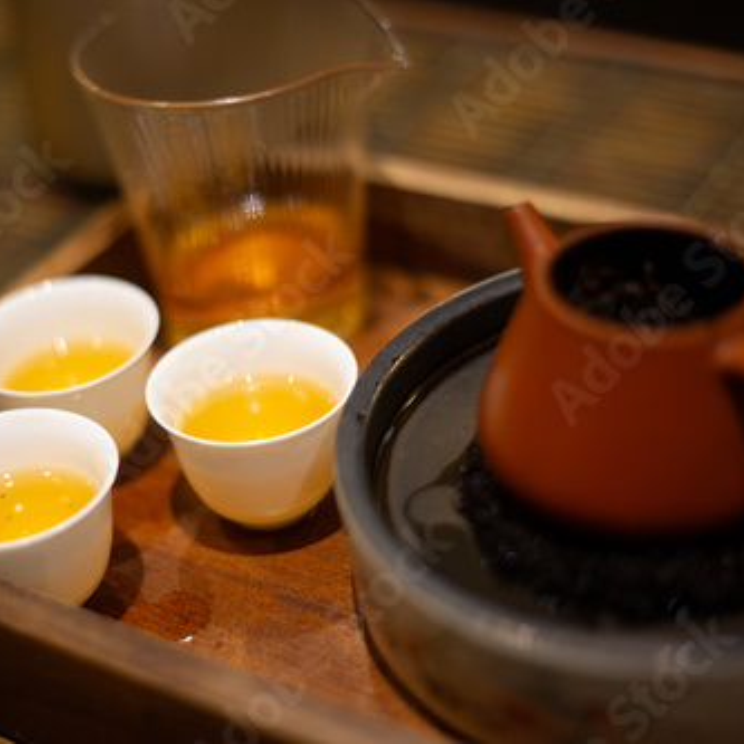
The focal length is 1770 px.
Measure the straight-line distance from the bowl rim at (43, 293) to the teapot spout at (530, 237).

About 7.5 inches

